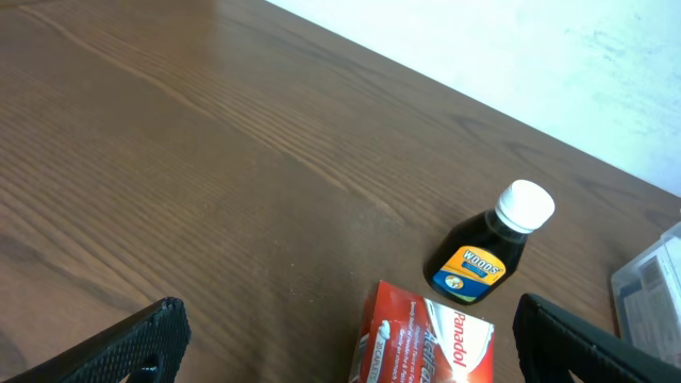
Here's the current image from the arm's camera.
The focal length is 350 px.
If you kept only the pixel columns with index above width / 2, would the white cap at (x=526, y=206) still be visible?
yes
Turning the image 90 degrees counterclockwise, in which half would the bottle at (x=474, y=261) land, top or bottom?
top
Between saying the bottle at (x=474, y=261) is on the photo's right and saying it is on the photo's left, which is accurate, the first or the second?
the first
If this photo were printed on thin paper and viewed from the printed side, on which side would the white cap at (x=526, y=206) be: right or left?
right
